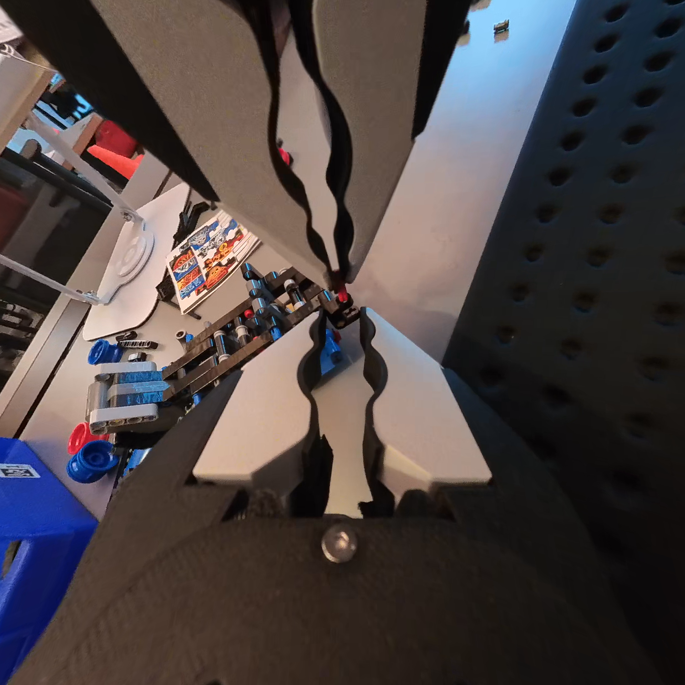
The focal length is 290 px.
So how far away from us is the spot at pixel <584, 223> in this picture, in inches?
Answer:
Around 5.1 in.
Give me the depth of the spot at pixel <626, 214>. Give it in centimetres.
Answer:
12.3 cm.
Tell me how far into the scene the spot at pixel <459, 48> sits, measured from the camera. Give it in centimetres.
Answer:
Roughly 23.8 cm from the viewpoint.
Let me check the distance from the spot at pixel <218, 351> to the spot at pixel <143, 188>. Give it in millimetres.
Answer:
roughly 501 mm
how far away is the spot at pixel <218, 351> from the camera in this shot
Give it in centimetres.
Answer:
It's roughly 17.2 cm from the lens.
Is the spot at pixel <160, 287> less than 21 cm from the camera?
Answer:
No.
